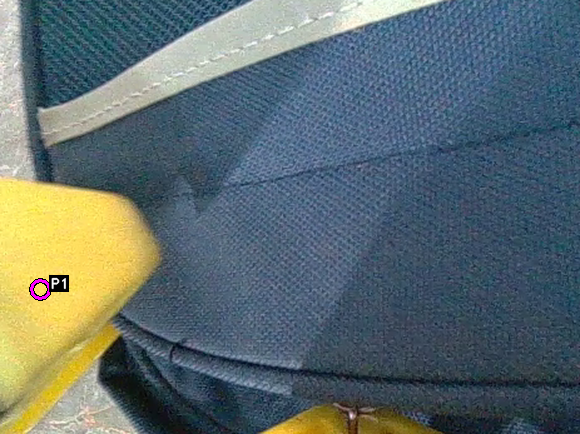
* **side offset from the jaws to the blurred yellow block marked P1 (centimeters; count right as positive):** -5
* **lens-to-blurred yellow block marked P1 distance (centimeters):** 7
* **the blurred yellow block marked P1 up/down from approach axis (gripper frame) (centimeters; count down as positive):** -4
